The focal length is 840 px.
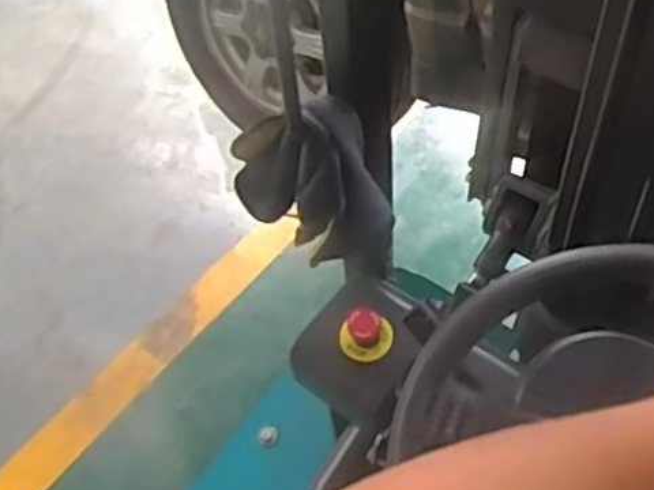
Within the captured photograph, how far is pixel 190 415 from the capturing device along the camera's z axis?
2.125 metres

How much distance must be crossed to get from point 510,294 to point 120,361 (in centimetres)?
169.9

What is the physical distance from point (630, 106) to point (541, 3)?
16.35 inches

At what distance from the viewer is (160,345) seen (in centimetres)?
216.7

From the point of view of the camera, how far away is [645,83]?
80.8 cm

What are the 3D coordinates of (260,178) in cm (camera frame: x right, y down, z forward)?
(-6.6, -6.6, 83.5)

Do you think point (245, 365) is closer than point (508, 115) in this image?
No

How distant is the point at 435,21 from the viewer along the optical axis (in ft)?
4.904

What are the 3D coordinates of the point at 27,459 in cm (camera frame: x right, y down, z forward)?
(-67.6, 48.3, 192.6)

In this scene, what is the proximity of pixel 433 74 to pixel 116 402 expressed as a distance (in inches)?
43.34

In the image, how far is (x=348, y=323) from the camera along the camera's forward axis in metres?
0.939

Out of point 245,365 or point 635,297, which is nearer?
point 635,297

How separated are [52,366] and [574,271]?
1.831m

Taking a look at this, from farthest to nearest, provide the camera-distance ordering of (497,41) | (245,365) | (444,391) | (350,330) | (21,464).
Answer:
(245,365) > (21,464) > (497,41) > (350,330) > (444,391)

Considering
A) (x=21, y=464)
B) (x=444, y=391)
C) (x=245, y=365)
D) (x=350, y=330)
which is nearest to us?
(x=444, y=391)

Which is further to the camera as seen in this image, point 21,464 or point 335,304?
point 21,464

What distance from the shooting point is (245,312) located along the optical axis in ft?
7.462

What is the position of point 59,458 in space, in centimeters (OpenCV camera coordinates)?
(-61.6, 48.8, 196.0)

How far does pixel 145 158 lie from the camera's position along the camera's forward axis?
2630mm

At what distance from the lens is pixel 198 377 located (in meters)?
2.163

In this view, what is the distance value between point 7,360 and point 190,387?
17.91 inches

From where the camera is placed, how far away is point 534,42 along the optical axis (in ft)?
3.945

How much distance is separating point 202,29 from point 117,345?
862 mm
